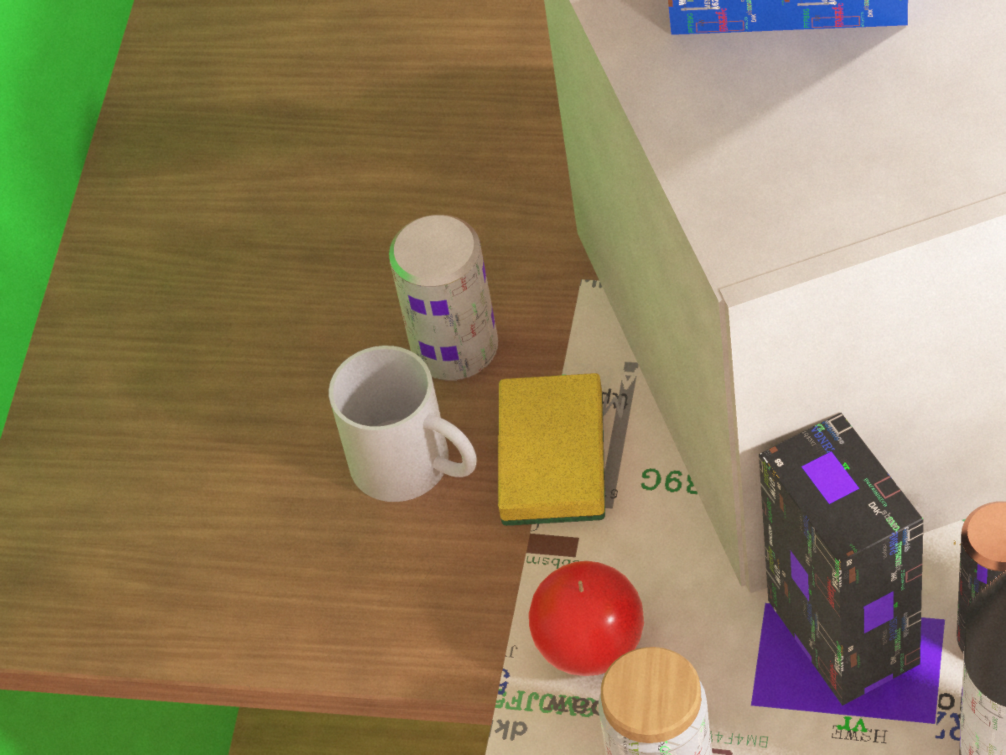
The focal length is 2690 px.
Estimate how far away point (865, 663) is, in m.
1.777
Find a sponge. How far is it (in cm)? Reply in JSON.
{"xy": [551, 450], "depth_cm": 192.8}
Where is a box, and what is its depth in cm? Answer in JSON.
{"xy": [842, 557], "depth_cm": 166.4}
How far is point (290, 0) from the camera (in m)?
2.262
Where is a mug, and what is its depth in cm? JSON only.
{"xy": [401, 445], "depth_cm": 189.4}
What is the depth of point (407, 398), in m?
1.962
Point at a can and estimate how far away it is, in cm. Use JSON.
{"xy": [444, 295], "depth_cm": 192.0}
